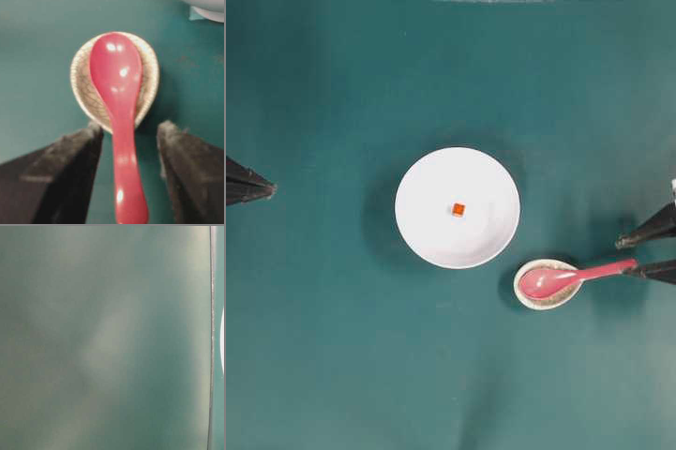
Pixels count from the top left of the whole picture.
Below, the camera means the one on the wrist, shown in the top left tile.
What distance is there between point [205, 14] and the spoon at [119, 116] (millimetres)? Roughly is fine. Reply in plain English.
Measured point to point, point [205, 14] and the spoon at [119, 116] are 136 millimeters apart.
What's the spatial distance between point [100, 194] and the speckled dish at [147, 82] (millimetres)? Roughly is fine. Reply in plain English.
As the crow flies, point [100, 194] to the speckled dish at [147, 82] is 85 millimeters.
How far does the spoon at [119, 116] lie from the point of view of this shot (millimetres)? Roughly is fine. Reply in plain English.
The camera depth at the spoon at [119, 116] is 237 millimeters.
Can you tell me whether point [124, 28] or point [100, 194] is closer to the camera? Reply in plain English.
Between point [124, 28] and point [100, 194], the one closer to the camera is point [100, 194].
